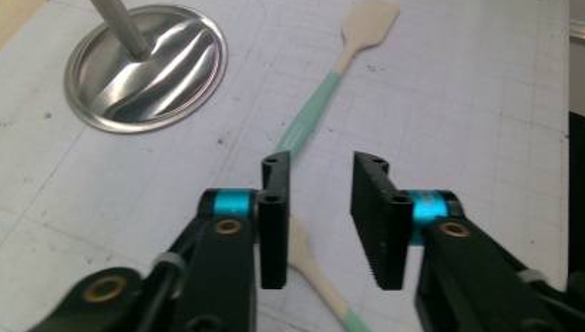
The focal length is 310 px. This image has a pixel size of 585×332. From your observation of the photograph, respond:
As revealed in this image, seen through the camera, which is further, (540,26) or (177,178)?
(540,26)

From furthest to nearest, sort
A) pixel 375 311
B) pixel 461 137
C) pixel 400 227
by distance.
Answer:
pixel 461 137
pixel 375 311
pixel 400 227

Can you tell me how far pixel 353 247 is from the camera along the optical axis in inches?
8.36

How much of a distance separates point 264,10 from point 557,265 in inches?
12.44

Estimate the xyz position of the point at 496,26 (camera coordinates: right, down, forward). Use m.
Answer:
(0.192, -0.132, 0.288)

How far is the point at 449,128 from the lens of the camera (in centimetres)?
24.6

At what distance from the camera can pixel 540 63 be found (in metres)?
0.270

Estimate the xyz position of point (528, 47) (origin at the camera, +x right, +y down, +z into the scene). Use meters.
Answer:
(0.214, -0.107, 0.277)

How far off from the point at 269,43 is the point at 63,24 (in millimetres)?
209

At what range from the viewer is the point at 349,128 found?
249 mm

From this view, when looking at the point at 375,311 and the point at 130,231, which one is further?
the point at 130,231

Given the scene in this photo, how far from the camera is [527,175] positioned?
230mm

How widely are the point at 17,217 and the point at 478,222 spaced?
0.334 metres

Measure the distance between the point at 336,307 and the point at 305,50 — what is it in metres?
0.214

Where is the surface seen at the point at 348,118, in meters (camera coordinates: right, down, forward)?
(0.045, -0.038, 0.252)

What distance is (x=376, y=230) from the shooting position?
8.4cm

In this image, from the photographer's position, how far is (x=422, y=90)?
0.262m

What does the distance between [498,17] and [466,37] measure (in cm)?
4.4

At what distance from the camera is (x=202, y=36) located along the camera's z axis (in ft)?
0.934

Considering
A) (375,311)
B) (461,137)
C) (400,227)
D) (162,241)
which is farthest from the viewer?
(461,137)

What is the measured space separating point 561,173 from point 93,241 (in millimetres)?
346

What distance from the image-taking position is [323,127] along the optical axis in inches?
9.83

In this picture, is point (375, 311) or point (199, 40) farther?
point (199, 40)
